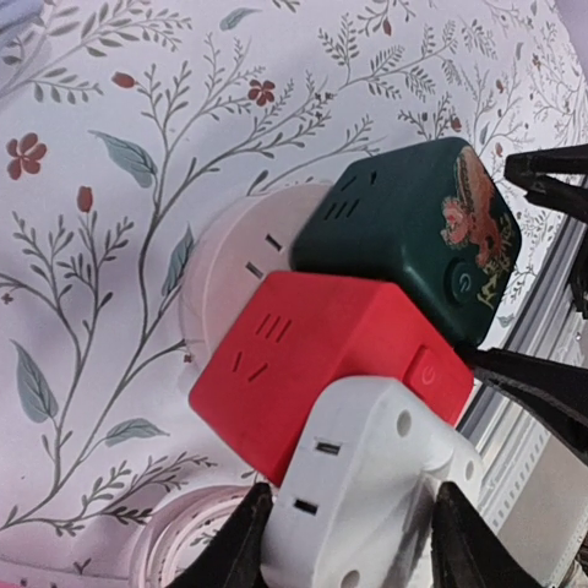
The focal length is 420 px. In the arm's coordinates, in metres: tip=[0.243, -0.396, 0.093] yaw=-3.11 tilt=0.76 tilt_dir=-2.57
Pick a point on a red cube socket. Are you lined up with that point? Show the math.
Red cube socket: at (309, 331)
Spot straight below the gripper: (353, 504)
Offset right in the picture ≈ 0.002 m
Offset up in the picture ≈ 0.040 m
Picture right, in the arm's axes = (cos(yaw), sin(yaw)) = (cos(-3.11), sin(-3.11)) = (-1.000, -0.032)
Picture up, in the arm's axes = (-sin(yaw), cos(yaw)) = (0.032, -1.000)
Move = offset right × picture right + offset up × picture up = 0.002 × (-1.000, -0.032) + 0.040 × (0.032, -1.000) = (-0.001, -0.040) m
Target = tip + move = (0.243, -0.396) + (-0.001, -0.040) = (0.242, -0.436) m
Distance to move = √((-0.001)² + (-0.040)²) = 0.040 m
Lined up (within 0.02 m)? 0.040 ≥ 0.02, so no
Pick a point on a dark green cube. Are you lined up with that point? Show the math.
Dark green cube: at (414, 217)
Spot straight below the gripper: (353, 504)
Offset right in the picture ≈ 0.029 m
Offset up in the picture ≈ 0.070 m
Picture right, in the arm's axes = (cos(yaw), sin(yaw)) = (cos(-3.11), sin(-3.11)) = (-1.000, -0.032)
Picture up, in the arm's axes = (-sin(yaw), cos(yaw)) = (0.032, -1.000)
Move = offset right × picture right + offset up × picture up = 0.029 × (-1.000, -0.032) + 0.070 × (0.032, -1.000) = (-0.027, -0.071) m
Target = tip + move = (0.243, -0.396) + (-0.027, -0.071) = (0.216, -0.467) m
Distance to move = √((-0.027)² + (-0.071)²) = 0.076 m
Lined up (within 0.02 m)? 0.076 ≥ 0.02, so no
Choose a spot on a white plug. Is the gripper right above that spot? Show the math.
White plug: at (374, 456)
Spot straight below the gripper: (353, 504)
Offset right in the picture ≈ -0.006 m, ignoring height (the point only appears right of the landing spot because of the viewpoint)
Offset up in the picture ≈ 0.020 m
Picture right, in the arm's axes = (cos(yaw), sin(yaw)) = (cos(-3.11), sin(-3.11)) = (-1.000, -0.032)
Picture up, in the arm's axes = (-sin(yaw), cos(yaw)) = (0.032, -1.000)
Move = offset right × picture right + offset up × picture up = -0.006 × (-1.000, -0.032) + 0.020 × (0.032, -1.000) = (0.007, -0.020) m
Target = tip + move = (0.243, -0.396) + (0.007, -0.020) = (0.250, -0.416) m
Distance to move = √(0.007² + (-0.020)²) = 0.021 m
Lined up (within 0.02 m)? 0.021 ≥ 0.02, so no
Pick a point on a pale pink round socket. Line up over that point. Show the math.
Pale pink round socket: at (246, 244)
Spot straight below the gripper: (353, 504)
Offset right in the picture ≈ 0.005 m, ignoring height (the point only appears left of the landing spot because of the viewpoint)
Offset up in the picture ≈ 0.064 m
Picture right, in the arm's axes = (cos(yaw), sin(yaw)) = (cos(-3.11), sin(-3.11)) = (-1.000, -0.032)
Picture up, in the arm's axes = (-sin(yaw), cos(yaw)) = (0.032, -1.000)
Move = offset right × picture right + offset up × picture up = 0.005 × (-1.000, -0.032) + 0.064 × (0.032, -1.000) = (-0.003, -0.064) m
Target = tip + move = (0.243, -0.396) + (-0.003, -0.064) = (0.240, -0.460) m
Distance to move = √((-0.003)² + (-0.064)²) = 0.064 m
Lined up already (within 0.02 m)? 0.064 ≥ 0.02, so no
